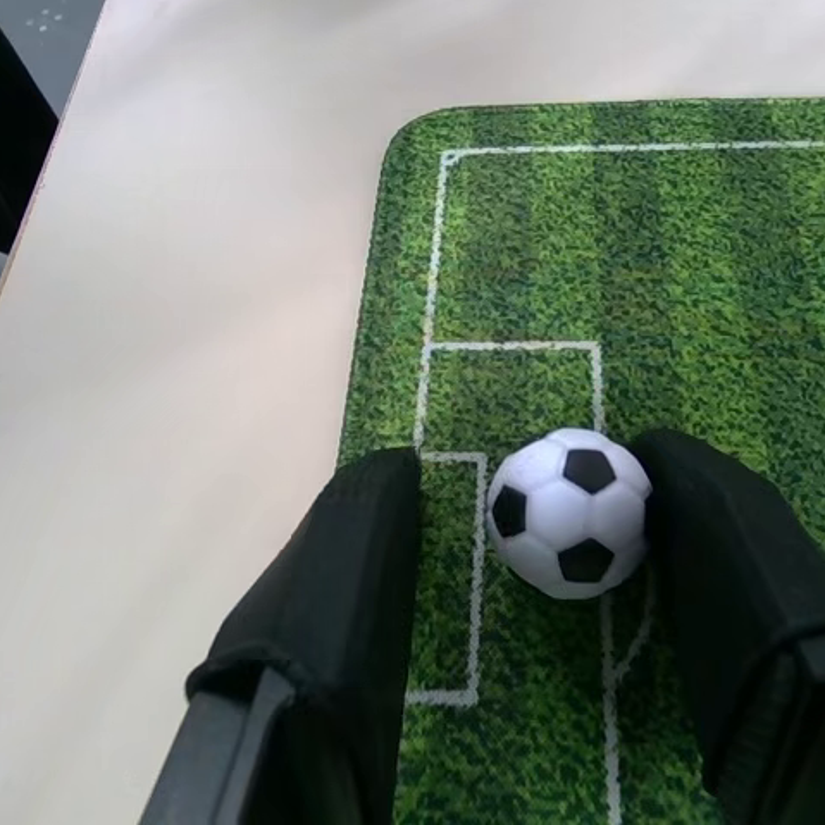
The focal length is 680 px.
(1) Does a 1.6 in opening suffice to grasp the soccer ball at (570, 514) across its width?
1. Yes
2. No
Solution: 1
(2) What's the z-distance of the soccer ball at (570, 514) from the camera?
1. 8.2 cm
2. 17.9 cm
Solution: 1
